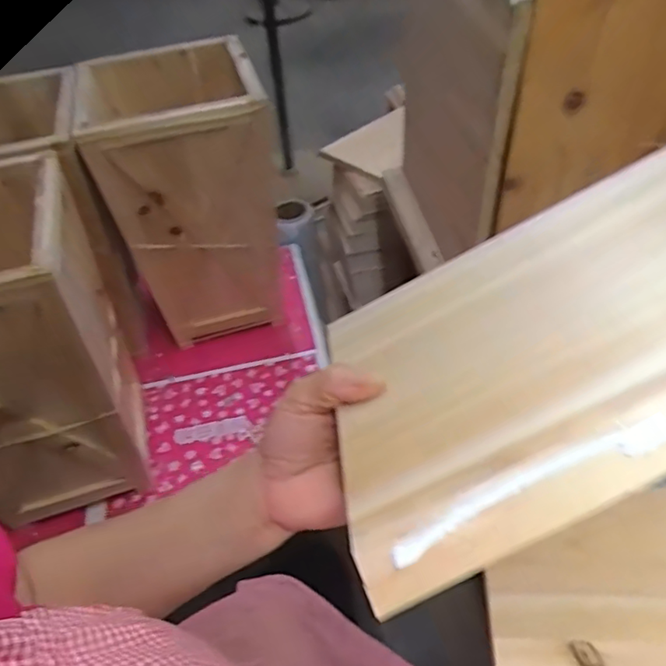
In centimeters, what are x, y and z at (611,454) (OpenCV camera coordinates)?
(10.4, 4.5, 21.5)

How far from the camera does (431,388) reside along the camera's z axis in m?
0.300

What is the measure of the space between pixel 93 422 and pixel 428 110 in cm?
64.7

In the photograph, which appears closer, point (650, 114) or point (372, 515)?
point (372, 515)

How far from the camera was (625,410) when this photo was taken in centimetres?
22.1

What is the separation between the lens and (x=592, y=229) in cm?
33.7

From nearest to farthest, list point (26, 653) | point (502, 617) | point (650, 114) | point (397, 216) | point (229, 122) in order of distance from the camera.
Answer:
point (26, 653)
point (502, 617)
point (650, 114)
point (229, 122)
point (397, 216)

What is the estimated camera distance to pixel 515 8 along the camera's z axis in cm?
49.2

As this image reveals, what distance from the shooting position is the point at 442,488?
237 millimetres

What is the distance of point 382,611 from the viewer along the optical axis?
8.82 inches

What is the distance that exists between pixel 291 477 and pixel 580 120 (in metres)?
0.454

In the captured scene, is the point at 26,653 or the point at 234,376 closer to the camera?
the point at 26,653

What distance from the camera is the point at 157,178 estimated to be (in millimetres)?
806

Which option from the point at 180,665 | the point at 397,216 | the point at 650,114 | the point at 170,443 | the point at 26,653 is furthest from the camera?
the point at 397,216

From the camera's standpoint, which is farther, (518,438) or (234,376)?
(234,376)

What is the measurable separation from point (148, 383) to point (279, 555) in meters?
0.436

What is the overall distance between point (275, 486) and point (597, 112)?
474mm

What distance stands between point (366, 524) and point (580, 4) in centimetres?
46.6

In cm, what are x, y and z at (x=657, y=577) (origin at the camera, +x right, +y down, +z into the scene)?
(25.8, 19.5, 45.8)

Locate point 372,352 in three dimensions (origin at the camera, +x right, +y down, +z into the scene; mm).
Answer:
(25, 13, 364)

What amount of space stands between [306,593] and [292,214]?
2.760 feet

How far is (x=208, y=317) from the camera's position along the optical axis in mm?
1028

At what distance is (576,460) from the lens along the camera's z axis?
0.714ft
